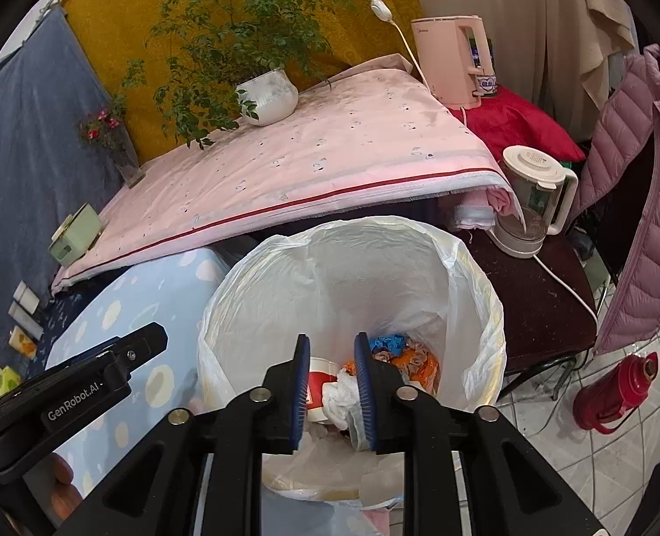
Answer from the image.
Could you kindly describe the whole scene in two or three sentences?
A black gripper reaches over an open, lined container that holds a few discarded items. Behind it is a surface draped in pink cloth with a leafy green plant in a white pot, and household items stand nearby. A tiled floor is visible on the right, and blue fabric is on the left.
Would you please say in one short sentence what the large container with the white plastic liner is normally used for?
It is normally used for collecting rubbish.
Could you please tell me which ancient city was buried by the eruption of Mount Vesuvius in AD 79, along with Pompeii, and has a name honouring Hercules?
Herculaneum
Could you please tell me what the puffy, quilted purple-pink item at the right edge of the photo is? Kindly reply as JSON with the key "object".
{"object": "padded jacket"}
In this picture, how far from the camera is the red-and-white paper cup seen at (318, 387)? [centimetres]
Approx. 31.5cm
